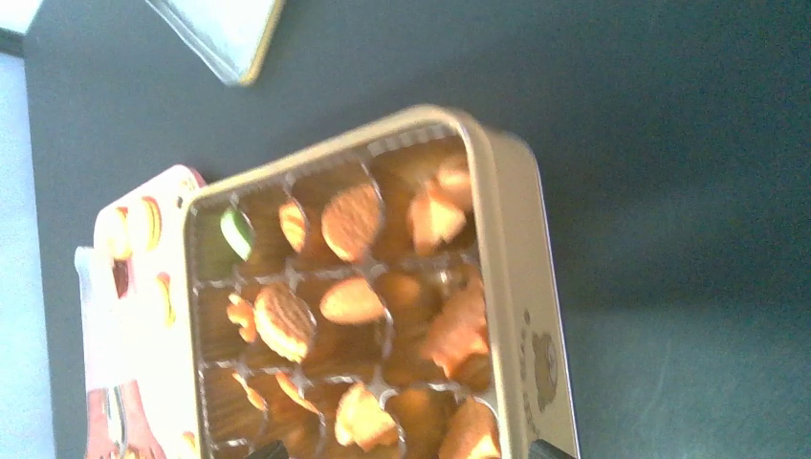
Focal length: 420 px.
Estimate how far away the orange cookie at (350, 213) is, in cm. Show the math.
True size ≈ 3.1 cm
Edges: (350, 187), (350, 261)
Size in pixels = 261 - 187 = 74 px
Depth = focal length × true size / size in pixels = 420 × 3.1 / 74 = 17.6 cm
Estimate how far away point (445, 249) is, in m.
0.150
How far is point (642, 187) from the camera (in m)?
0.141
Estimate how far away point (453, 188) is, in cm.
14.1
